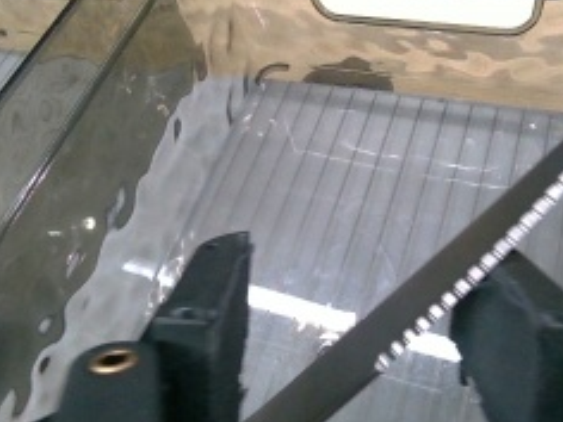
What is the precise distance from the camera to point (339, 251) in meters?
0.198

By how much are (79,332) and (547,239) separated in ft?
0.543

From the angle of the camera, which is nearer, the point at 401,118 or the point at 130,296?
the point at 130,296

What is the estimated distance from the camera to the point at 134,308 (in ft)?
0.641

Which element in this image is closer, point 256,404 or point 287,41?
point 256,404

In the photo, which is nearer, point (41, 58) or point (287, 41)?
point (41, 58)

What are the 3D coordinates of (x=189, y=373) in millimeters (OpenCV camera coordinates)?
(-13, 23, 72)

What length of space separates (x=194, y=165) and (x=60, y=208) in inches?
2.82

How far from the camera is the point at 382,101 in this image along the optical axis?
0.754ft

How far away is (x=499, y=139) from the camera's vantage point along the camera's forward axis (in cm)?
20.8

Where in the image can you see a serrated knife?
[468, 258]

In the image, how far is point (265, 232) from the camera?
20.8cm

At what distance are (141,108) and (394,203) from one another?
100mm

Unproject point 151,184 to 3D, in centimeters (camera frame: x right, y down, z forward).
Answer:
(-4.8, -1.0, 19.4)

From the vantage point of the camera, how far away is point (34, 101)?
6.84 inches

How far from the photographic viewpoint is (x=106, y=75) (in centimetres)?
16.4

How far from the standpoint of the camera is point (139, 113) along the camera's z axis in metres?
0.181
